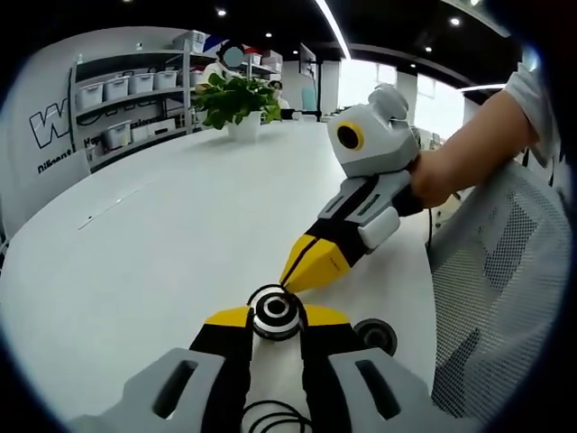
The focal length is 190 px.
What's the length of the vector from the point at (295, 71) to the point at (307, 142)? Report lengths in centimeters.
503.0 cm

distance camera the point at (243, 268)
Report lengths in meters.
0.191 m

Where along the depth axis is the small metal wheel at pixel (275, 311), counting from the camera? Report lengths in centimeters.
13.2 cm

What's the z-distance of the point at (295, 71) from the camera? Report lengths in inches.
160.7 in

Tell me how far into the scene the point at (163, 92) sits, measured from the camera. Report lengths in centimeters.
143.4 cm

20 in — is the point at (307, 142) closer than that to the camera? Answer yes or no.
No

